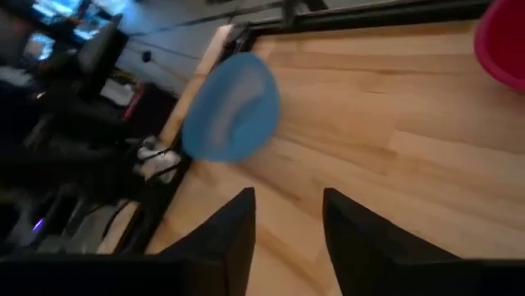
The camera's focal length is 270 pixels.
**What advance is still needed to bring the fingertips level with the magenta-pink bowl @ [504, 41]? I need it in meters.**
0.129 m

**What advance is still needed to bring the fingertips level with the light blue bowl @ [230, 107]? I need it in meters.**
0.355 m

**The magenta-pink bowl @ [504, 41]: left or right of the hand?**
Right

**Sideways adjustment for the light blue bowl @ [230, 107]? I need it in meters.**
Left by 0.070 m

